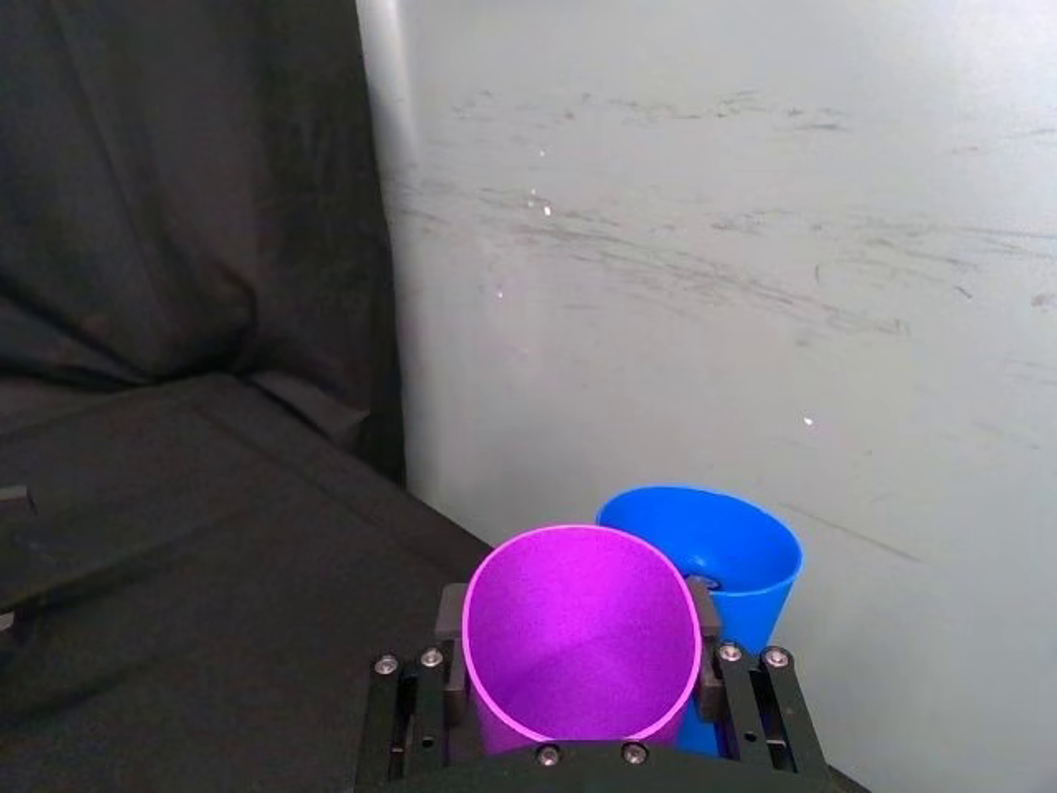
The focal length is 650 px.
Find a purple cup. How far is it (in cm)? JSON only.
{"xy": [582, 636], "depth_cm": 17.0}
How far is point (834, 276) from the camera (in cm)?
49.6
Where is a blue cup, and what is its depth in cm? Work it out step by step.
Pixel: (714, 536)
Endpoints: (651, 486), (781, 608)
Apparent size = sqrt((781 - 651)^2 + (608 - 486)^2) = 178 px
Physical size ≈ 7.2 cm
Depth = focal length * physical size / apparent size = 650 * 7.2 / 178 = 26.3 cm
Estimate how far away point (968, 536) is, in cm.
48.4
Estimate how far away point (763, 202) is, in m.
0.52
